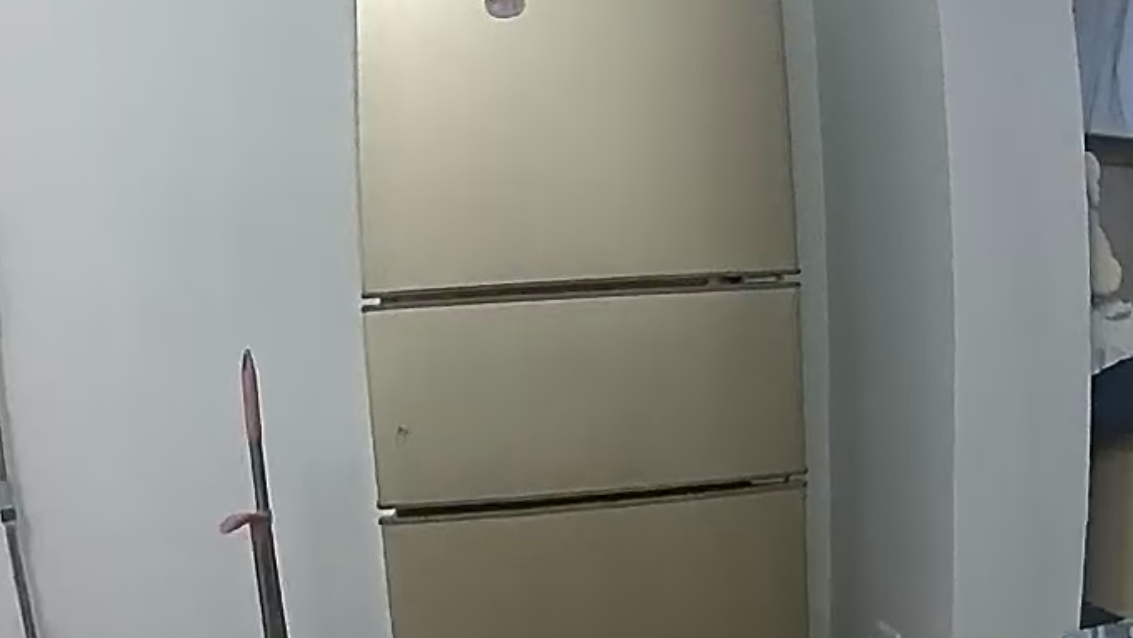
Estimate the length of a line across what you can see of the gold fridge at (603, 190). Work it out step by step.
Physical size ≈ 51.5 cm
Edge pixels: (361, 201), (790, 182)
Size in the image = √((790 − 361)² + (201 − 182)²) = 429 px
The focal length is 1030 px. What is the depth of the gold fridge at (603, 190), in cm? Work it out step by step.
Depth = focal length × physical size ÷ size in the image = 1030 × 51.5 ÷ 429 = 123.6 cm
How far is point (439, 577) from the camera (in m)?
1.191
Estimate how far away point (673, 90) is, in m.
1.192
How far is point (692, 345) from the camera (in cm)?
122.6
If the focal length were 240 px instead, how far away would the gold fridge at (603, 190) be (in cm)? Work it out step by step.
Depth = focal length × physical size ÷ size in the image = 240 × 51.5 ÷ 429 = 28.8 cm
